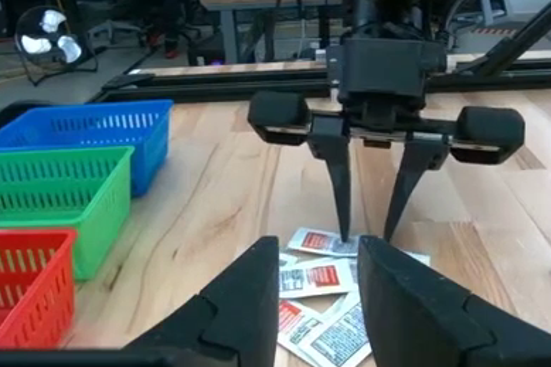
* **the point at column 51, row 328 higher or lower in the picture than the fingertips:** Lower
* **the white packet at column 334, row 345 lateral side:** Right
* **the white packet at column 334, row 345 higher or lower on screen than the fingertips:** Lower
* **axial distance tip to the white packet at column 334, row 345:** 106 mm
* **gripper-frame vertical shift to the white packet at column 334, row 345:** 114 mm down
